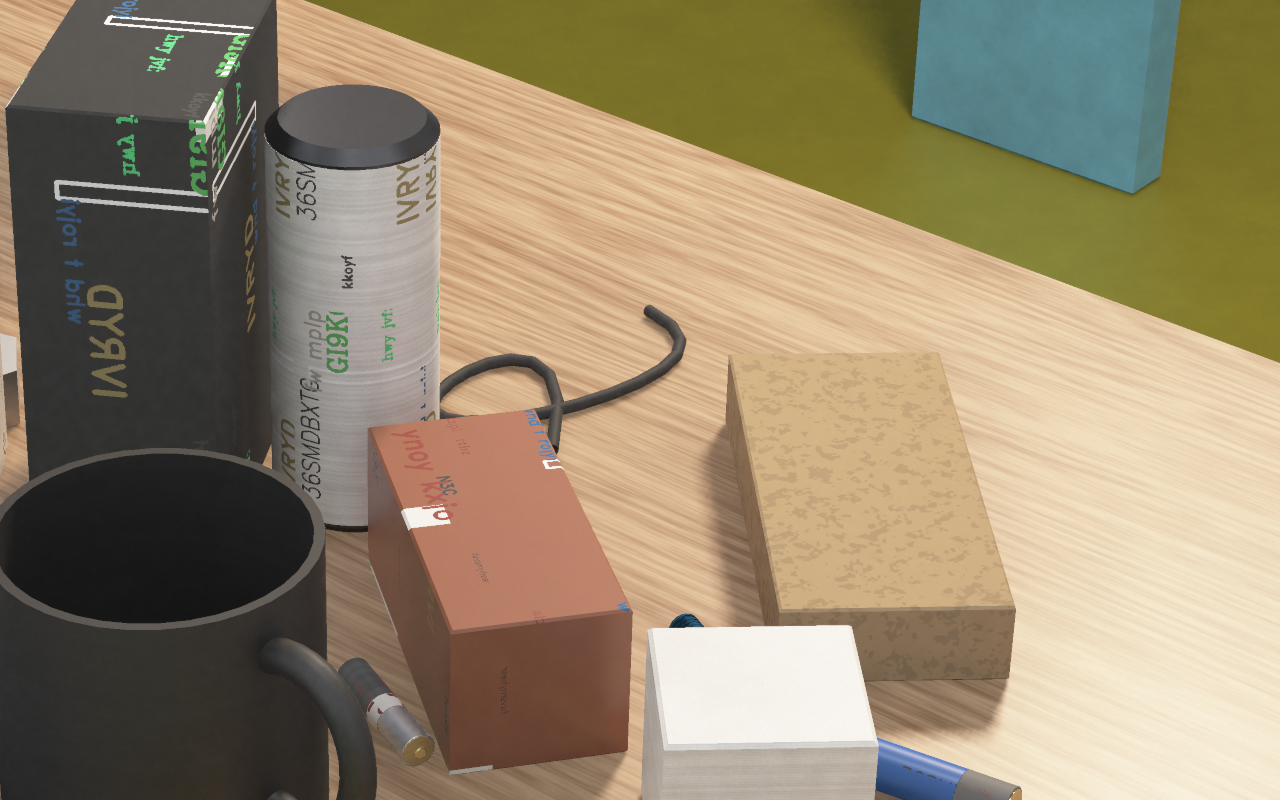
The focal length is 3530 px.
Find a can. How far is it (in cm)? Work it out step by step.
Location: (350, 283)
Edge pixels: (352, 84), (352, 531)
Size in pixels = 531 - 84 = 447 px
Actual size ≈ 14.0 cm
Distance from the camera = focal length · actual size / size in pixels = 3530 · 14.0 / 447 = 110.6 cm
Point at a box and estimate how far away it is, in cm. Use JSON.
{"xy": [498, 592], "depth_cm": 99.5}
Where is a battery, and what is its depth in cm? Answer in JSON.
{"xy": [387, 713], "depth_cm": 101.0}
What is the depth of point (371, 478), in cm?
107.4
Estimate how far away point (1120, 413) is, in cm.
119.1
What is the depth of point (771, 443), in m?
1.116
